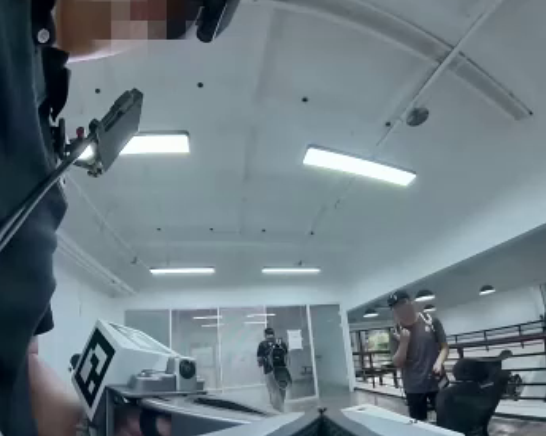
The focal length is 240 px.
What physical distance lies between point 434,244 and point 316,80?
9.211 feet

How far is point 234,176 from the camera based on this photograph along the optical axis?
3560 millimetres

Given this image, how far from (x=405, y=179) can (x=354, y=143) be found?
930 mm

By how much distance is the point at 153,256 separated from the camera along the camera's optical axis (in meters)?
5.21

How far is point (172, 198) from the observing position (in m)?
3.90

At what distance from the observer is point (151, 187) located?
364.3 centimetres

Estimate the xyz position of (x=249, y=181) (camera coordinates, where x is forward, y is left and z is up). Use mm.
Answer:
(3646, 336, 533)

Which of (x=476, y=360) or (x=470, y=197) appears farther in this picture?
(x=470, y=197)

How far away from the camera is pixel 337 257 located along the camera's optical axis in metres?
5.71

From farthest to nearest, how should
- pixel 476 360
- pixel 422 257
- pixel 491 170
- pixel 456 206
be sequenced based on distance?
pixel 422 257 → pixel 456 206 → pixel 491 170 → pixel 476 360

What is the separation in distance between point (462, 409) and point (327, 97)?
289.1cm

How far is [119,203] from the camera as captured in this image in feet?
12.68

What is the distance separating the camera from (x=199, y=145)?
3063 mm

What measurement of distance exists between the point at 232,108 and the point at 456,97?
2416 mm

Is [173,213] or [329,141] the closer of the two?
[329,141]

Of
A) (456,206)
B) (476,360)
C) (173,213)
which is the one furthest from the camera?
(173,213)

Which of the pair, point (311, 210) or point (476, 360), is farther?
point (311, 210)

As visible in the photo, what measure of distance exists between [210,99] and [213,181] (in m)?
1.30

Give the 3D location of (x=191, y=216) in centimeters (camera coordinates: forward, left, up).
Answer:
(431.9, 143.3, 6.1)

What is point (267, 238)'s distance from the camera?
5.08 m

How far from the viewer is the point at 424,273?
323.5 cm

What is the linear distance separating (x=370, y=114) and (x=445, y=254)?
2190 mm

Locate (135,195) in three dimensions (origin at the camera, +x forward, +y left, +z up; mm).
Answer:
(3751, 2144, 426)
